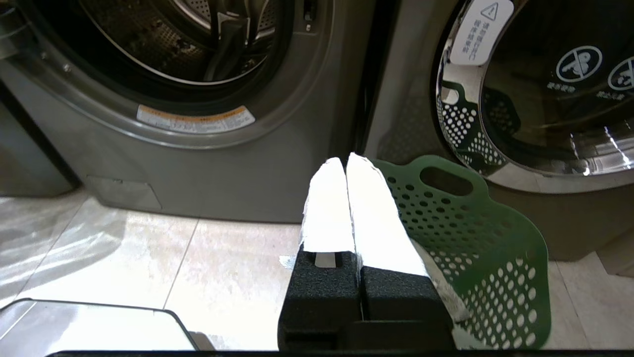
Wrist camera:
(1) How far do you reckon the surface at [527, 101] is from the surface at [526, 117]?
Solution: 0.036 metres.
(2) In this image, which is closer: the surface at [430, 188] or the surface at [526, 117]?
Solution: The surface at [526, 117].
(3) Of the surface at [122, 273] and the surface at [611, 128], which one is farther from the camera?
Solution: The surface at [122, 273].
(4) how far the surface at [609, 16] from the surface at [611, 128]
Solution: 0.225 metres.
